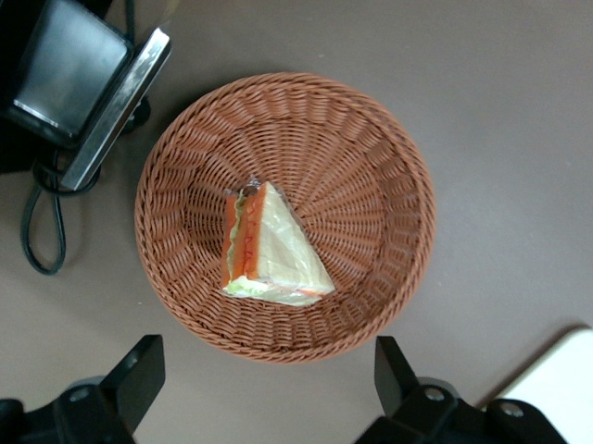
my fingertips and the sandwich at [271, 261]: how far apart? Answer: Approx. 13.2 centimeters
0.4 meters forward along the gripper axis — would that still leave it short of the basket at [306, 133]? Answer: No
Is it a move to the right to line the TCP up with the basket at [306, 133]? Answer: Yes
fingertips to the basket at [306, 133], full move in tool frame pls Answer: Right: 2.1 centimeters, then up: 11.2 centimeters, then forward: 22.5 centimeters
